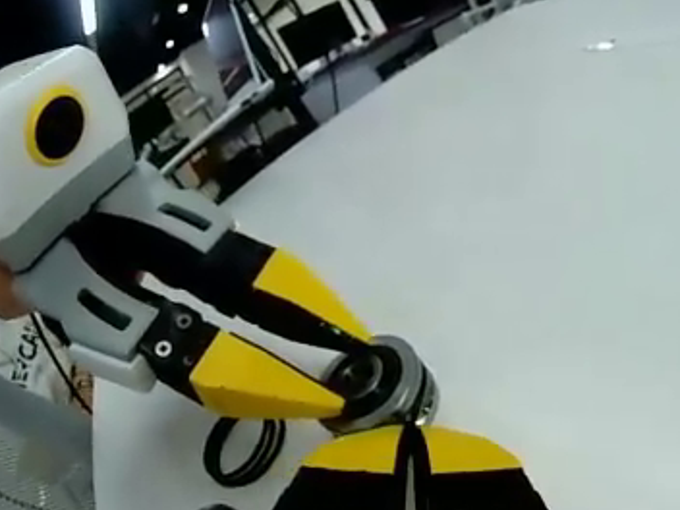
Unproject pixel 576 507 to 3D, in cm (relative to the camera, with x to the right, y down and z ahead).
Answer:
(5.8, 7.0, 8.0)

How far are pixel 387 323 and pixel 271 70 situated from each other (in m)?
0.619

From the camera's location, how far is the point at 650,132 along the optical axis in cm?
17.5

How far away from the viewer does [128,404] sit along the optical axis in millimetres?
268

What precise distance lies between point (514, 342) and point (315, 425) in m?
0.086

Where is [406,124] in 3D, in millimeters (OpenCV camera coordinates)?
(69, -140, 417)

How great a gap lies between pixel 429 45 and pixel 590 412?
2201 mm

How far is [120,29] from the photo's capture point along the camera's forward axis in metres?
3.174

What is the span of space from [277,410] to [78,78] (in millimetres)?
133

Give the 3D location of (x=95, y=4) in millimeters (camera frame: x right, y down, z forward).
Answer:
(-2080, -1887, 2388)

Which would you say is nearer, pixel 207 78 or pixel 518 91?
pixel 518 91

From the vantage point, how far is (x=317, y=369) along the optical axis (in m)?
0.186

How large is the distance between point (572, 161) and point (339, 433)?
7.40 inches

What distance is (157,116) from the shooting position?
9.858 ft

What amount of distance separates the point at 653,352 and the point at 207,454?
19.0 cm

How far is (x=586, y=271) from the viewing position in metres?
0.139

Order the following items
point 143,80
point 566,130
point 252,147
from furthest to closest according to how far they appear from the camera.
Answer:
point 143,80 → point 252,147 → point 566,130

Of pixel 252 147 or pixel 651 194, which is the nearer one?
pixel 651 194

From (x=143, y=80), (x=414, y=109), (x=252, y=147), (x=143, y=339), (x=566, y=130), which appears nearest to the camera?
(x=143, y=339)

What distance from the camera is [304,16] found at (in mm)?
2272

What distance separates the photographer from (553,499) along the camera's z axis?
86mm

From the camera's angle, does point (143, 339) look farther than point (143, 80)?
No

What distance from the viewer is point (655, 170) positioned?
0.152 metres
